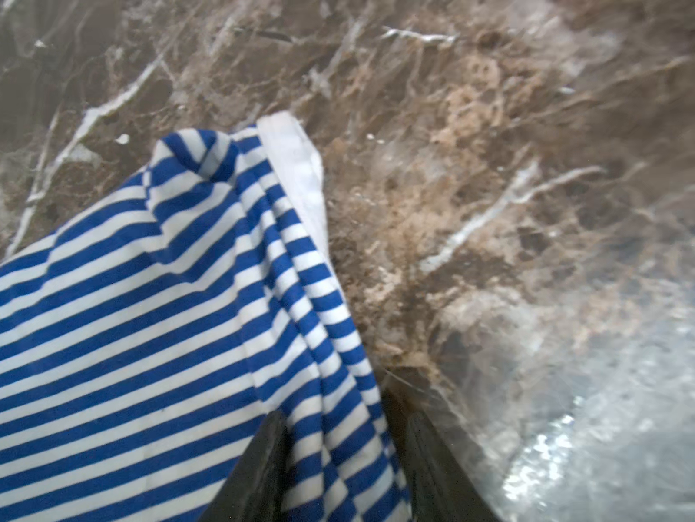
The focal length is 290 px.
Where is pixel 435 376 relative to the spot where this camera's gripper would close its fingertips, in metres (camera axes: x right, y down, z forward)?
(0.029, -0.014, 0.002)

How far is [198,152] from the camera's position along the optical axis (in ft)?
0.299

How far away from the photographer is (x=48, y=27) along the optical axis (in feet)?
0.464

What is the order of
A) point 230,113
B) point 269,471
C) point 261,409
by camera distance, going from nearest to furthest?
1. point 269,471
2. point 261,409
3. point 230,113

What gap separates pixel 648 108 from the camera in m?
0.087

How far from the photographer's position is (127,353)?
109 millimetres

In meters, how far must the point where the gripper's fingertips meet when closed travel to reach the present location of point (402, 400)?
0.020

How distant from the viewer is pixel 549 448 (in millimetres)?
89

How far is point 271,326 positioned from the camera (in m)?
0.092

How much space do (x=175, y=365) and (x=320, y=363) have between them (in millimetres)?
55

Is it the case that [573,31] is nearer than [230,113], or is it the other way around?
[573,31]

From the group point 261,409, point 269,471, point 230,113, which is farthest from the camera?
point 230,113

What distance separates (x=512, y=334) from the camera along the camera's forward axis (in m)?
0.093

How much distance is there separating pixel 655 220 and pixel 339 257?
96mm

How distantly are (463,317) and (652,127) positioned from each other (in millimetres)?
76

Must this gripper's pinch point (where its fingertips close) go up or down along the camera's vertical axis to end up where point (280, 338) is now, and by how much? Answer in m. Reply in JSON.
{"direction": "up", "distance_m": 0.027}

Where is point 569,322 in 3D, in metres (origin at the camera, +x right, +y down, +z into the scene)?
(0.068, 0.018, 0.089)

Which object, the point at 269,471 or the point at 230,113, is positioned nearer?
the point at 269,471

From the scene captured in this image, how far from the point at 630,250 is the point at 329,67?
114 mm

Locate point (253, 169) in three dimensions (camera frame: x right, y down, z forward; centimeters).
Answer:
(-3.1, -2.8, 9.7)

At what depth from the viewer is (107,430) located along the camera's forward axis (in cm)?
10.9

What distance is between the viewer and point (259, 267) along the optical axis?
3.68 inches

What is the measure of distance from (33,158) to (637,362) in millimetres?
255

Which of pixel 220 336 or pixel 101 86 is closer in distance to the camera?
pixel 220 336

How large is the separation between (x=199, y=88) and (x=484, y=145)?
11.4 cm

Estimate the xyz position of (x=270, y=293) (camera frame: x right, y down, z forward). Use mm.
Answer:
(-25, 10, 94)

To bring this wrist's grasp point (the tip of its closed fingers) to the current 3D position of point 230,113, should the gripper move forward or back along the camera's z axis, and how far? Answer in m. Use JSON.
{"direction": "forward", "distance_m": 0.022}
